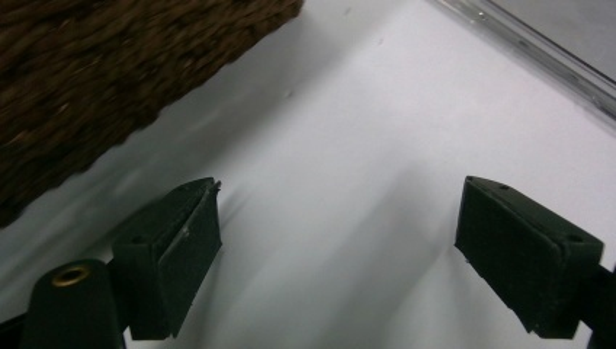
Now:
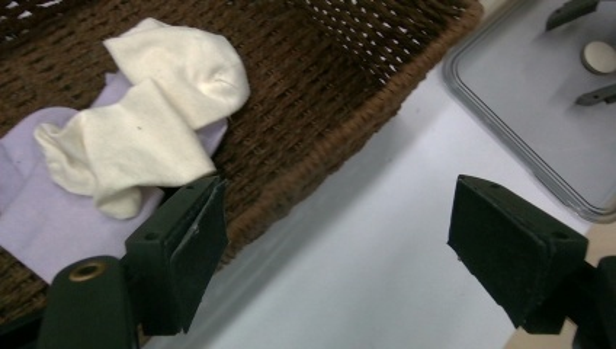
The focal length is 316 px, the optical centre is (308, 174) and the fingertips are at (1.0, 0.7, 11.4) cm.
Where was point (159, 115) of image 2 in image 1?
out of view
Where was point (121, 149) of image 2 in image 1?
out of view
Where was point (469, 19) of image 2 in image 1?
out of view
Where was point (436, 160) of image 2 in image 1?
[391, 92]
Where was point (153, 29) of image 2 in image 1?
out of view
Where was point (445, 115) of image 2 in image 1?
[401, 18]
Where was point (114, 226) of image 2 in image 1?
out of view
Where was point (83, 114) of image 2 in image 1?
out of view
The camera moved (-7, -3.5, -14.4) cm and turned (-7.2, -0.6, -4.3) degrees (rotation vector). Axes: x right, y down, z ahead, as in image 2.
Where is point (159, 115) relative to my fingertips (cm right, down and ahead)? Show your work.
Match in image 1: out of view, so can't triangulate
Depth: about 21.3 cm
Right of the camera = (x - centre x) * depth / focal length = (159 - 308) * 21.3 / 316 = -10.0 cm
Down from the camera = (y - centre y) * depth / focal length = (115 - 174) * 21.3 / 316 = -4.0 cm
From the fingertips = (right, down, depth) - fingertips = (-10.0, -4.0, 21.3) - (1.0, 0.7, 11.4) = (-11.0, -4.7, 9.9) cm
Would the fingertips close on that exact spot? no
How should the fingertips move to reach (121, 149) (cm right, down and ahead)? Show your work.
Match in image 1: out of view, so can't triangulate
Depth: about 20.5 cm
Right of the camera: about -12.3 cm
Down from the camera: about -1.7 cm
From the fingertips = (right, down, depth) - fingertips = (-12.3, -1.7, 20.5) - (1.0, 0.7, 11.4) = (-13.3, -2.4, 9.1) cm
Would the fingertips close on that exact spot? no
